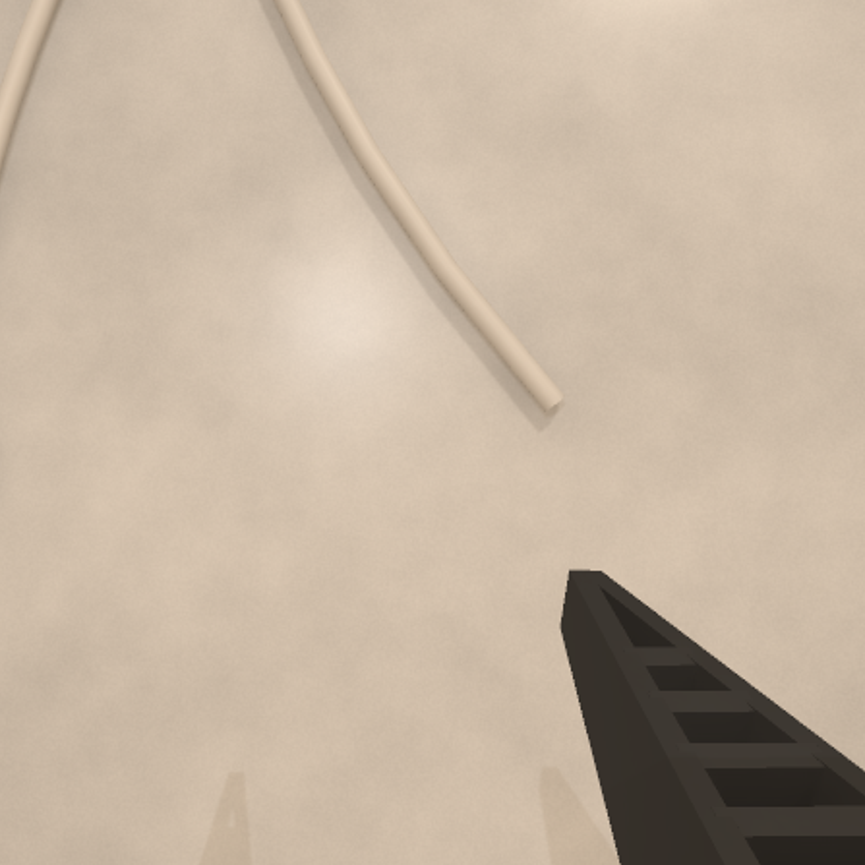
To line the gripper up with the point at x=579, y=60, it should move 78mm right and 37mm up.
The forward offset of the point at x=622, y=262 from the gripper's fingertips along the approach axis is 162mm.
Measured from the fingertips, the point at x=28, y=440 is 175mm away.
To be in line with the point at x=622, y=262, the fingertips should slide 89mm right.
